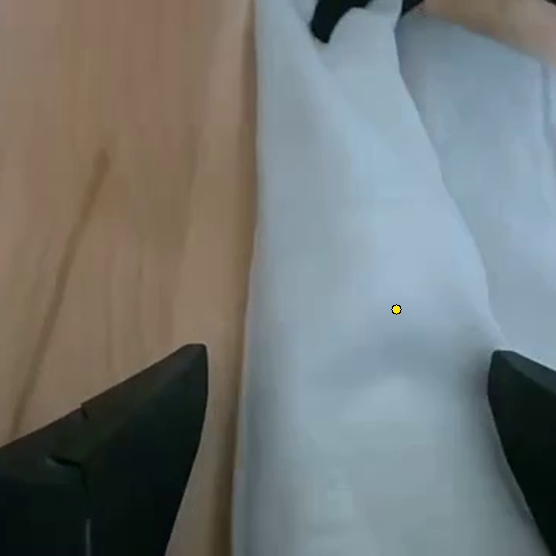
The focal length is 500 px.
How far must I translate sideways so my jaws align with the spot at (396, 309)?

0.010 metres to the right

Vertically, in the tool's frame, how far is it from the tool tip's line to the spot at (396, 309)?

0.008 metres up

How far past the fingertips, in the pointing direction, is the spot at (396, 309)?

0.012 metres

